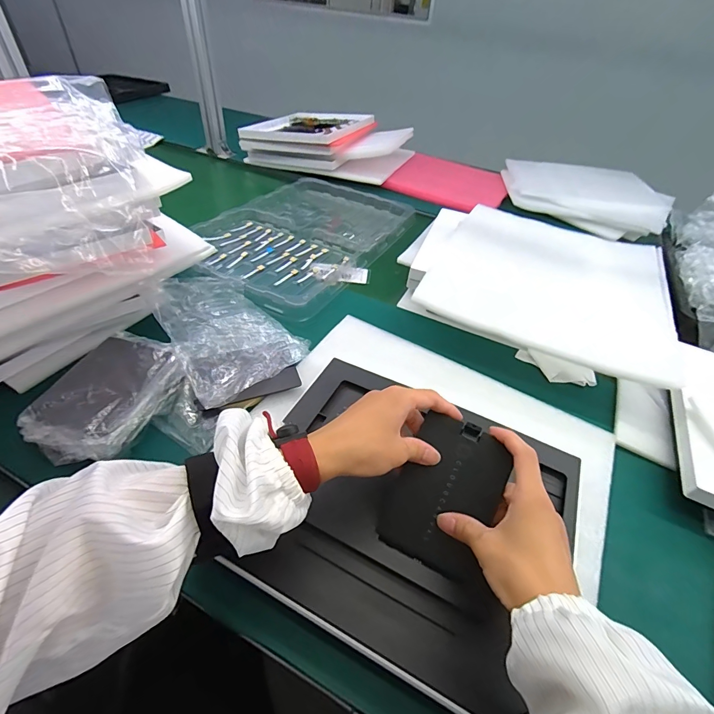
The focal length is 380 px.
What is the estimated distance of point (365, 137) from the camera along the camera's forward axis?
3.343 ft

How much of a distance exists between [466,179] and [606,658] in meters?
1.07

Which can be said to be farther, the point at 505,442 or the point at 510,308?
the point at 510,308

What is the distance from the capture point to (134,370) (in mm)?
416

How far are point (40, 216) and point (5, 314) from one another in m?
0.11

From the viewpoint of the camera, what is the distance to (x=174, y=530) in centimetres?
21.2

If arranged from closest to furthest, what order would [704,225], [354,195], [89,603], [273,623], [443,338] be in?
1. [89,603]
2. [273,623]
3. [443,338]
4. [704,225]
5. [354,195]

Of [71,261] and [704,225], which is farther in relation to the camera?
[704,225]

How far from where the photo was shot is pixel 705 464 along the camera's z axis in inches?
15.33

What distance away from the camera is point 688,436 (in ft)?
1.37

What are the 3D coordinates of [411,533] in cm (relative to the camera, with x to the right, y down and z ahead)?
(4.7, 15.2, 32.6)

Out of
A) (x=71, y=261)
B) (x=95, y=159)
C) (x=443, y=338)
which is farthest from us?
(x=443, y=338)

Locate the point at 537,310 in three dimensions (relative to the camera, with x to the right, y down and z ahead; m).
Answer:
(0.252, -0.064, 0.528)

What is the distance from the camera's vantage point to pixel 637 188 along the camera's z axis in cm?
92.2

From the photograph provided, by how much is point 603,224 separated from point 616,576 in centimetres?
78.8

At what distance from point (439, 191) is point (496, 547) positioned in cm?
92.0

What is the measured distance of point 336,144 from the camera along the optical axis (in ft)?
3.00

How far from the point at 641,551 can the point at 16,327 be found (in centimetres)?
65.8

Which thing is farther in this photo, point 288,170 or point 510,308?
point 288,170

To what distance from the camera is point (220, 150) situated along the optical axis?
1.06m

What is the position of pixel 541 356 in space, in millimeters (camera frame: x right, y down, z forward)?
(260, -1, 534)

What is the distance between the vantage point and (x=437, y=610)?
11.75 inches

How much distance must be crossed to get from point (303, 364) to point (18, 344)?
29.9 cm
